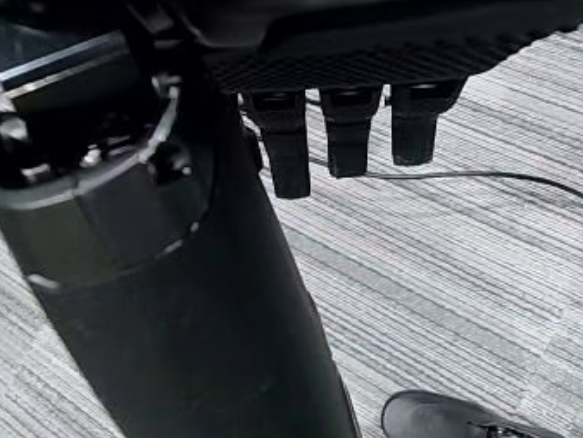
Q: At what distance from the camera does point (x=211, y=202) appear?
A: About 0.062 m
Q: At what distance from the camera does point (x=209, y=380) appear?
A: About 0.069 m
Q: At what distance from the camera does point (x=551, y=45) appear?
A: About 0.634 m
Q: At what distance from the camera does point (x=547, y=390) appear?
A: About 0.567 m
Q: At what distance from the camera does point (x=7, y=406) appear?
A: About 0.717 m
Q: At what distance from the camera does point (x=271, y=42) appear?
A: About 0.058 m
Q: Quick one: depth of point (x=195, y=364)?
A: About 0.067 m
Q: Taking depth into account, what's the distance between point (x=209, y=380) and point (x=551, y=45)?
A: About 0.690 m
